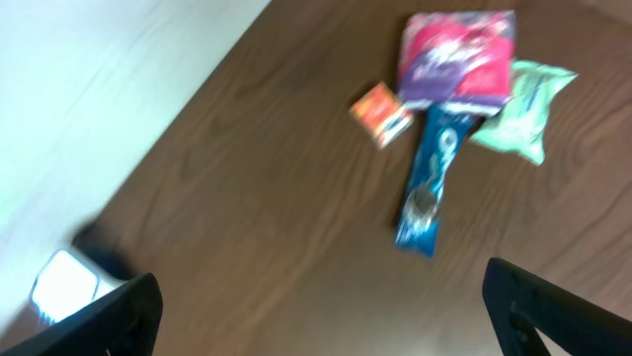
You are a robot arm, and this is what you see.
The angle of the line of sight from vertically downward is 18°.
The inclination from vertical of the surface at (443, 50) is 86°.
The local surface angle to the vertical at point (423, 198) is 65°.
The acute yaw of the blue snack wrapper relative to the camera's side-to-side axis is 70°.
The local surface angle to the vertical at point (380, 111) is 84°.
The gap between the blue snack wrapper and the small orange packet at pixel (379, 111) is 1.8 centimetres.
